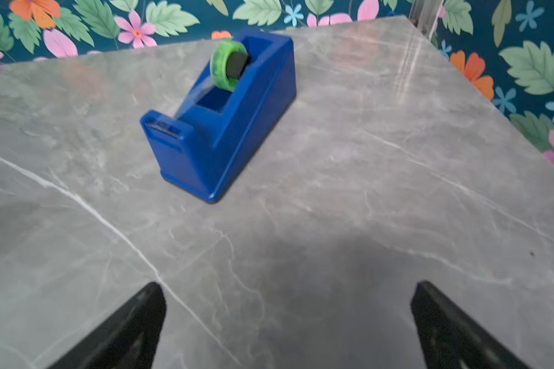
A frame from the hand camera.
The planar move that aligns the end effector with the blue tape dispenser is 4.8 centimetres left and 2.0 centimetres up.
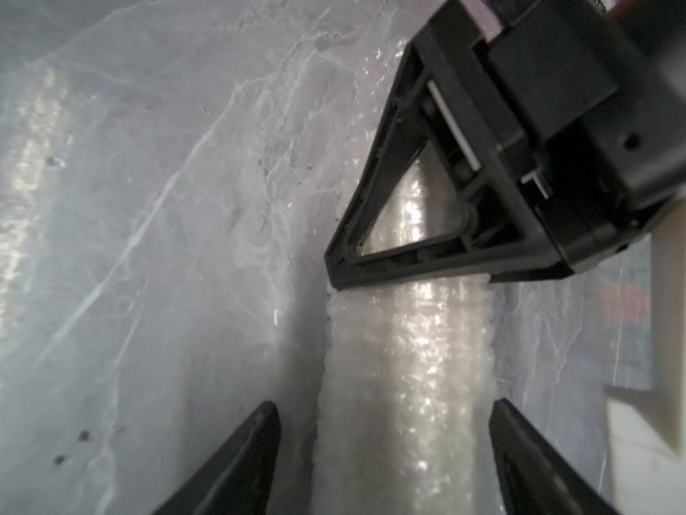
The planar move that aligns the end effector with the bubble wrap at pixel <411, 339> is 1.2 centimetres right and 1.8 centimetres up.
